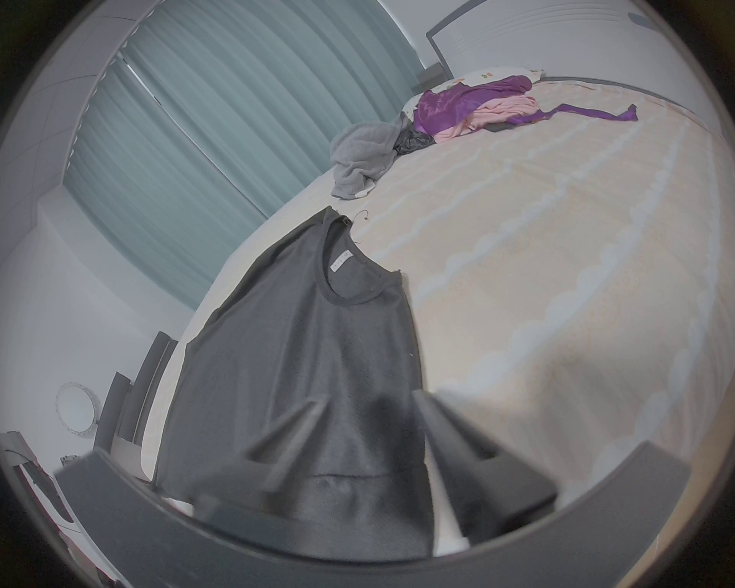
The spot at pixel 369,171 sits 0.365 m from the camera.
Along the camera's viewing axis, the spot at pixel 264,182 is 1.322 m out.
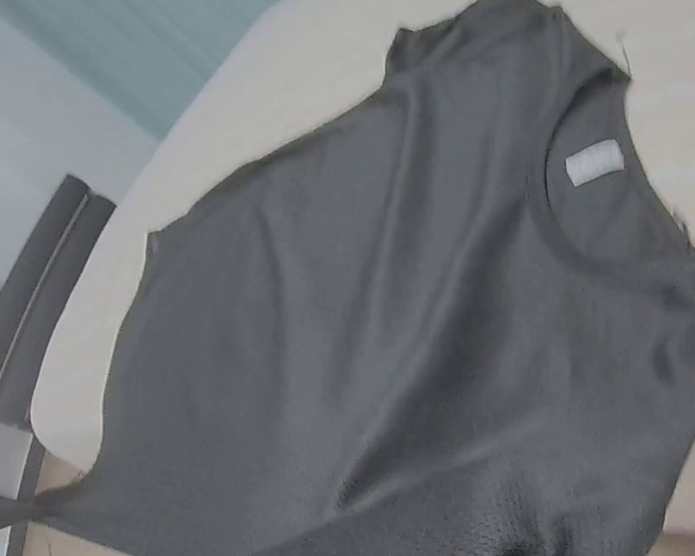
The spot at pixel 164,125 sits 2.718 m from the camera.
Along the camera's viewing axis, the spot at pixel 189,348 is 0.427 m out.
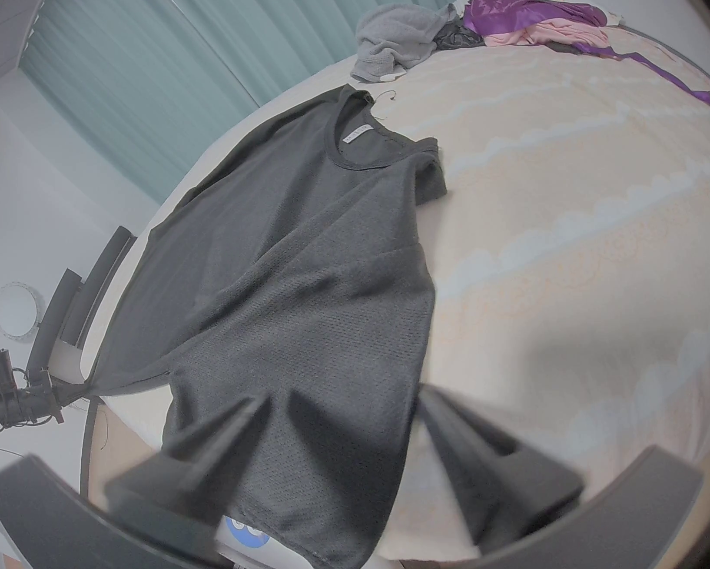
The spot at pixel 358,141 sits 0.193 m from the camera.
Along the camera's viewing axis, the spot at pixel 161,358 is 0.183 m out.
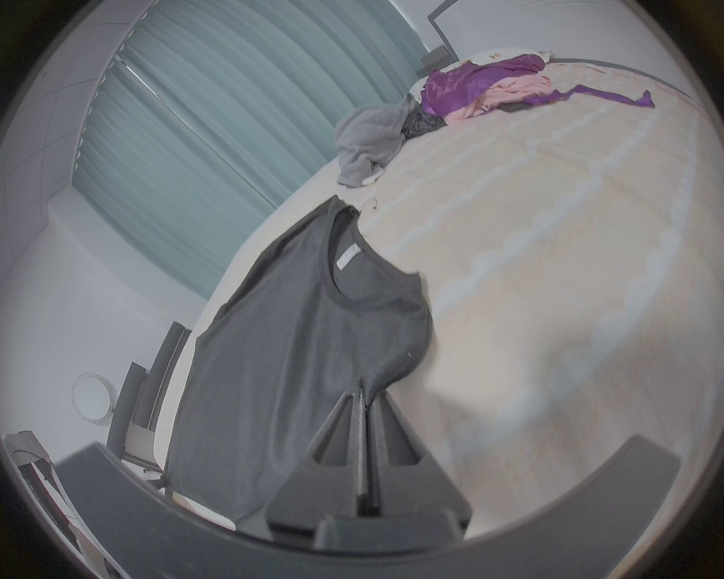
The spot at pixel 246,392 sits 0.182 m from the camera.
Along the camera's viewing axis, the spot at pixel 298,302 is 0.217 m out.
